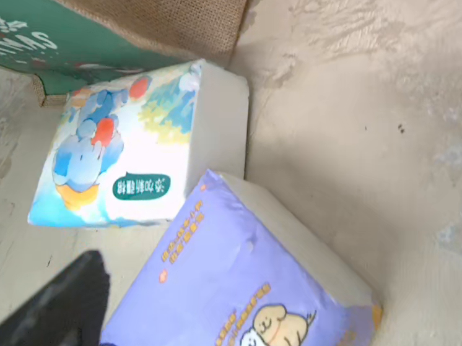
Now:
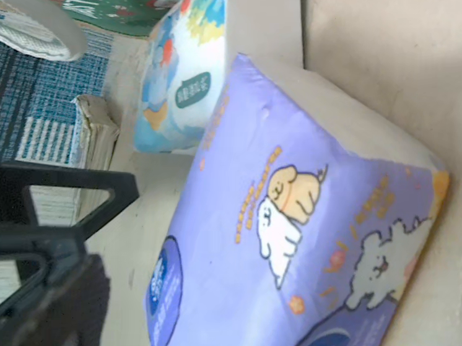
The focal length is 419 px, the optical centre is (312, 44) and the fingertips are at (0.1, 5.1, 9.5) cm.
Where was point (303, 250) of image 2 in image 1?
out of view
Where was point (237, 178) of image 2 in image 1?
[214, 302]
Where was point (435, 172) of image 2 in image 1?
[373, 308]
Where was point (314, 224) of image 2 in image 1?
out of view
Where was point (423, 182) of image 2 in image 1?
[368, 318]
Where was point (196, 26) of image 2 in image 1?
[153, 122]
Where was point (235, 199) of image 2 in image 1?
[211, 323]
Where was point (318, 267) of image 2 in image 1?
out of view
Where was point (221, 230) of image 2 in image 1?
out of view
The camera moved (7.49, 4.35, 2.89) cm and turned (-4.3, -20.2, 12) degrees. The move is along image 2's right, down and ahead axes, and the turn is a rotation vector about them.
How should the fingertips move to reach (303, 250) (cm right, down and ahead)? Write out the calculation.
Match in image 1: out of view, so can't triangulate
Depth by eye ≈ 13.2 cm
Right of the camera ≈ -0.3 cm
Down from the camera ≈ 6.1 cm
Offset = (right, down, depth) - fingertips = (-0.3, 6.1, 13.2) - (0.1, 5.1, 9.5) = (-0.4, 1.0, 3.7) cm
Between the fingers? no
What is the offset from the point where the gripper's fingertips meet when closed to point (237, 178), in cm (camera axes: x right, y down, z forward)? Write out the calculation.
Match in image 1: (214, 302)
Lens distortion: small
Corrected for the turn = (214, 302) rotated by (4.3, 20.2, -12) degrees = (414, 260)
Shift in x = 414 - 237 = 177 px
Pixels from centre = 414 - 312 = 102 px
Depth = (focal length * move right - pixels from centre * move ahead) / shift = (419 * 7.49 - 102 * 2.89) / 177 = (3138.31 - 294.78) / 177 = 2843.53 / 177 = 16.1 cm
Right of the camera ≈ -2.9 cm
Down from the camera ≈ 4.8 cm
Offset = (right, down, depth) - fingertips = (-2.9, 4.8, 16.1) - (0.1, 5.1, 9.5) = (-3.0, -0.3, 6.6) cm
Between the fingers? no
